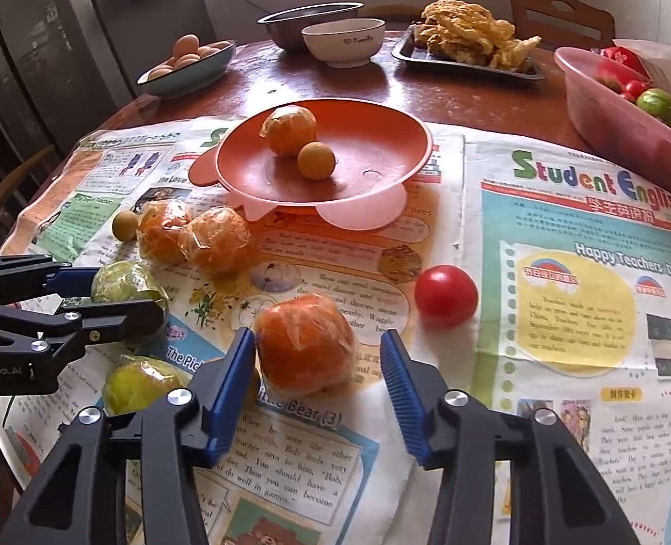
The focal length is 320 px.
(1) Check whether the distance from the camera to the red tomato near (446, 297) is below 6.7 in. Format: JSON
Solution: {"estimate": true}
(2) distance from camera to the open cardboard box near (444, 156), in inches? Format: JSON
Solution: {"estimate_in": null}
